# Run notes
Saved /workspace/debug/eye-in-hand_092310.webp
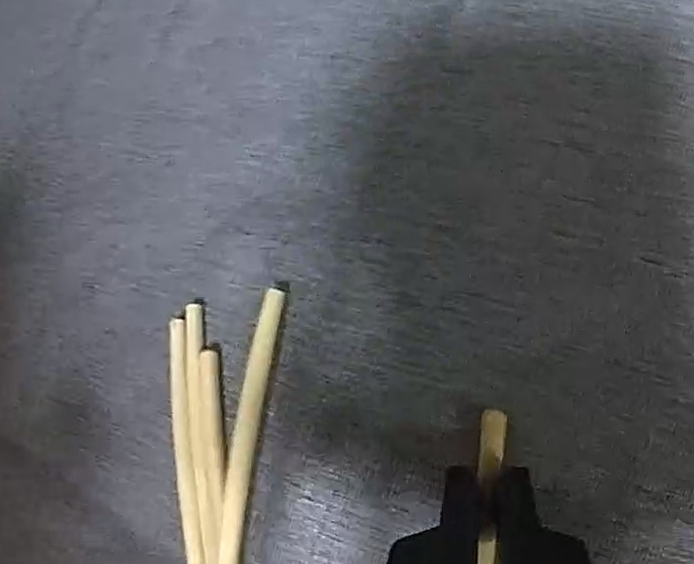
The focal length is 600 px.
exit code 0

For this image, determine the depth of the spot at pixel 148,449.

17 cm

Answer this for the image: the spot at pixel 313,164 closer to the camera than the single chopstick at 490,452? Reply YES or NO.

NO

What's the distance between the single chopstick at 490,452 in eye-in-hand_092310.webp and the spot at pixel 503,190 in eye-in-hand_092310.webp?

7 cm

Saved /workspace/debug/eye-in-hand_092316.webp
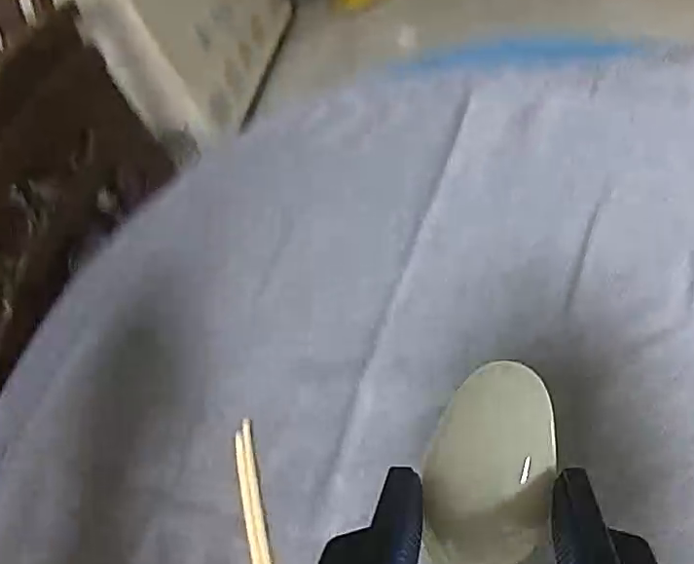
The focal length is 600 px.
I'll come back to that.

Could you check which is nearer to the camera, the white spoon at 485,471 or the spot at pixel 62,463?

the white spoon at 485,471

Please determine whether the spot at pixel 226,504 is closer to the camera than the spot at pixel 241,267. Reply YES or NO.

YES

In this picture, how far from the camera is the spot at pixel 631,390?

27 cm

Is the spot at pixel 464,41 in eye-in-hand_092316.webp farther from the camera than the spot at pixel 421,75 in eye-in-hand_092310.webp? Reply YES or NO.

YES

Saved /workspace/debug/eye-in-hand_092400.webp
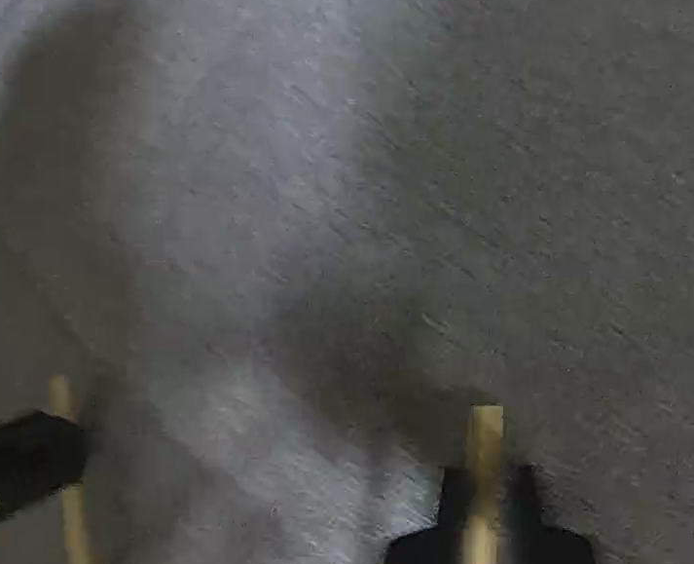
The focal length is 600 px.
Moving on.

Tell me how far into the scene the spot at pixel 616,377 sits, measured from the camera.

11 cm

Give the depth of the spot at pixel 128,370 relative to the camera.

15 cm

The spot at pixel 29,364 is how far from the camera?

17 cm

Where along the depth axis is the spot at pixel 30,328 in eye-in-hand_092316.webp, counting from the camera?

60 cm

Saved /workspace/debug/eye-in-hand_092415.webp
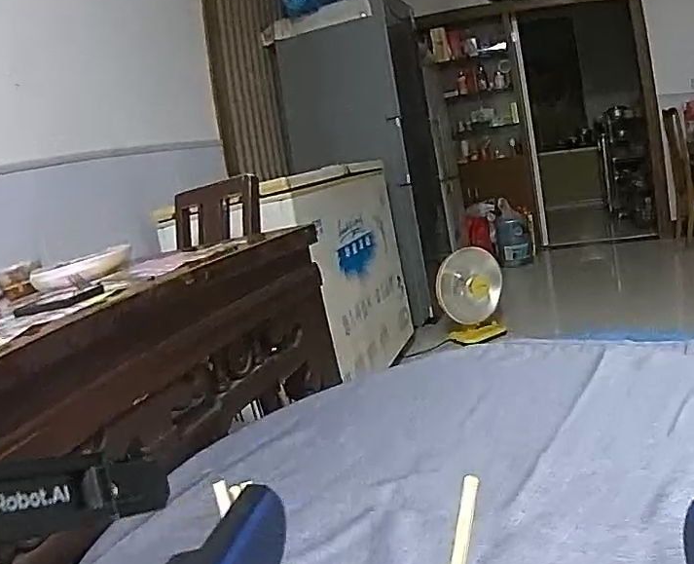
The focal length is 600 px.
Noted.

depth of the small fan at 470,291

263 cm

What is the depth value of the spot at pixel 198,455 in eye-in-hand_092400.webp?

14 cm

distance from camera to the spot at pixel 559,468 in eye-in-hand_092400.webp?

11 cm

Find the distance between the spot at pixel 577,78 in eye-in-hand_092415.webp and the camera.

444 cm

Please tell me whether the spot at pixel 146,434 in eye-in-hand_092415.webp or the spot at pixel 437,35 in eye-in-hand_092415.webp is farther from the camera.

the spot at pixel 437,35 in eye-in-hand_092415.webp

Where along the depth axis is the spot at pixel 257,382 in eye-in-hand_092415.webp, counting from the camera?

85 cm

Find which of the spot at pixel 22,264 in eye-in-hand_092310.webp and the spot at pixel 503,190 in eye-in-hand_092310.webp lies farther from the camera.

the spot at pixel 22,264 in eye-in-hand_092310.webp

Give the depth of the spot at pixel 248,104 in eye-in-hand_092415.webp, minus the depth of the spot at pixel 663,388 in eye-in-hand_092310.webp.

269 cm

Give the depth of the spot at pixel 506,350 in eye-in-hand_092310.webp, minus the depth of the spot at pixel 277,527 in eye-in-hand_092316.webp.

-17 cm

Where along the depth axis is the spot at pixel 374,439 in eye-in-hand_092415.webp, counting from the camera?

60 cm

